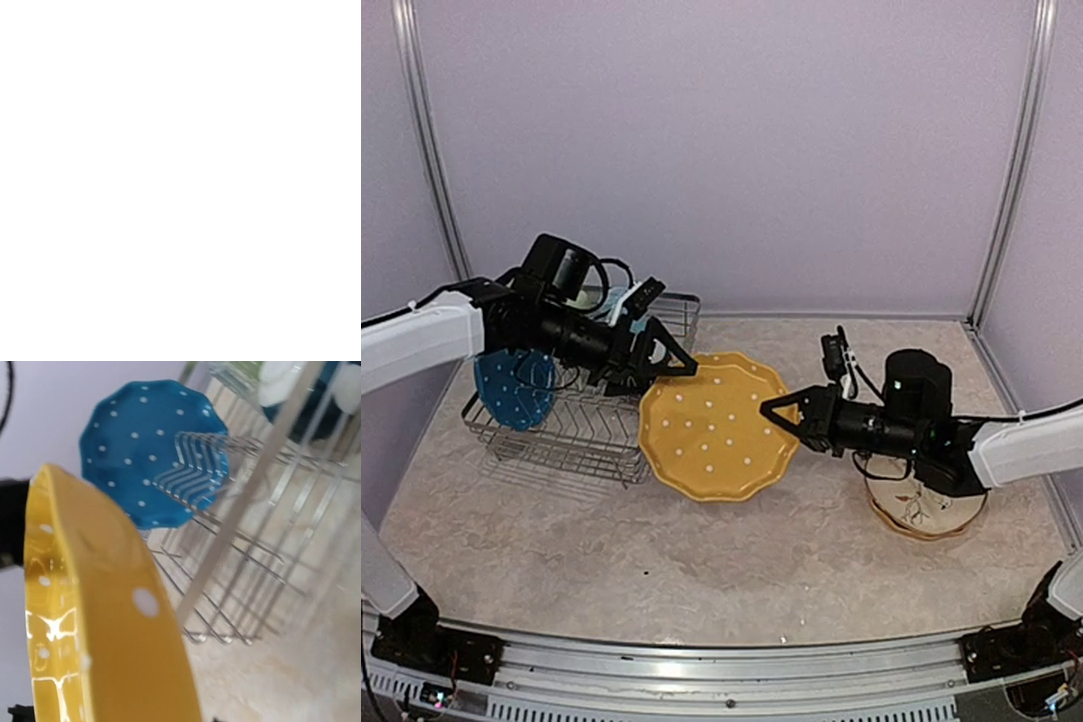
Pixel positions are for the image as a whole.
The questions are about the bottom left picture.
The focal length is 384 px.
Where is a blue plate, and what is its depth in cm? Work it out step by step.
Position in the image: (145, 451)
Opposite edges: (104, 399), (214, 501)
Span in the image = √((214 − 104)² + (501 − 399)²) = 150 px
Actual span ≈ 19.7 cm
Depth = focal length × actual span ÷ span in the image = 384 × 19.7 ÷ 150 = 50.4 cm
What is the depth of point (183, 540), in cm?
57.6
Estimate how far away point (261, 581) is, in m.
0.38
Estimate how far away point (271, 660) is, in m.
0.32
